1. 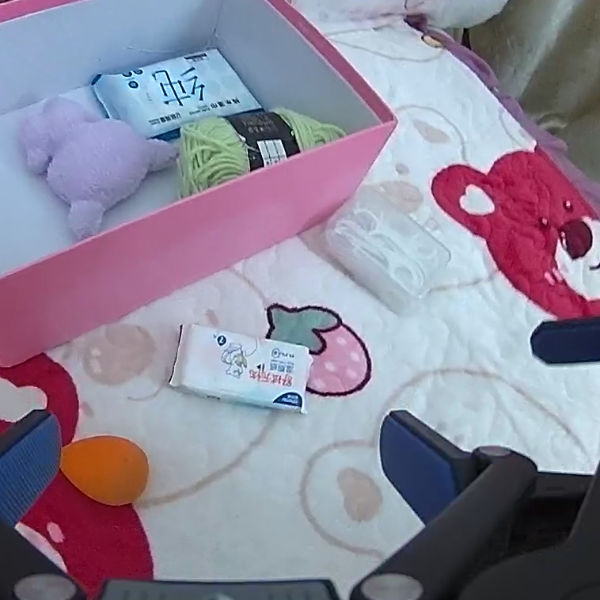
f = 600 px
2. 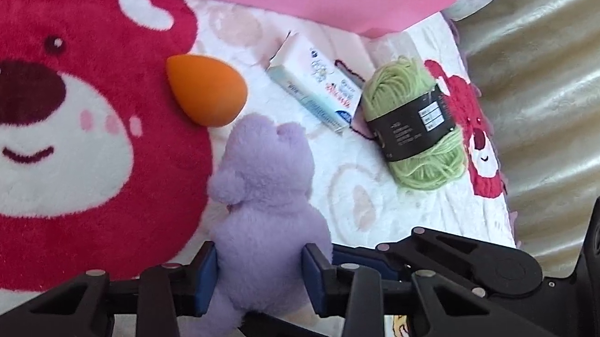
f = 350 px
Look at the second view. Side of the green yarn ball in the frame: right.
